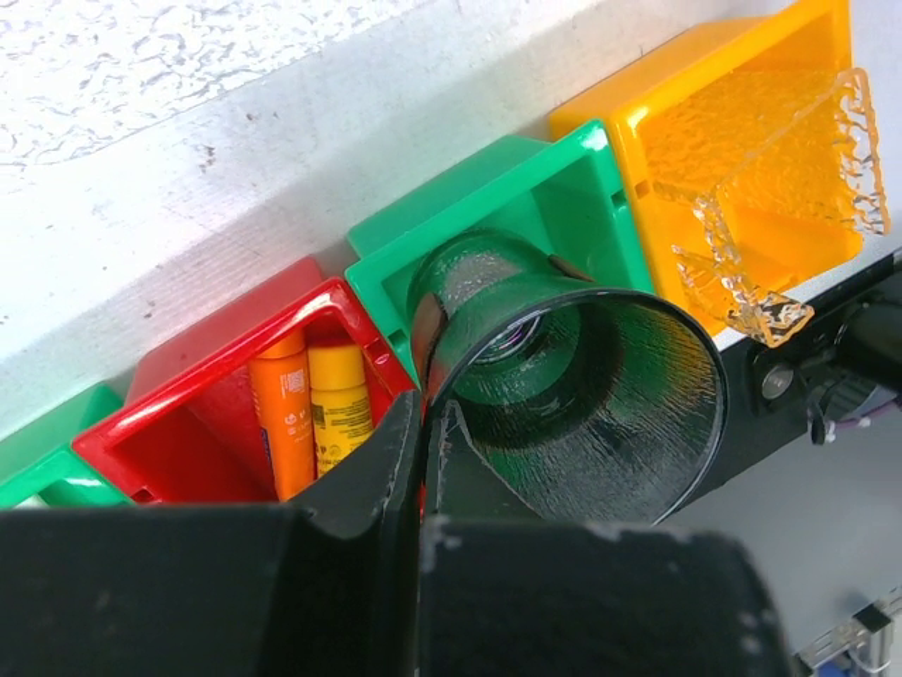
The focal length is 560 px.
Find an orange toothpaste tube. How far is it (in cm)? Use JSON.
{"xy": [279, 377], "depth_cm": 26.7}
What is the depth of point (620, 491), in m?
0.163
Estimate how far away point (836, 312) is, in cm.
42.2
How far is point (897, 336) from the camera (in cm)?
39.7
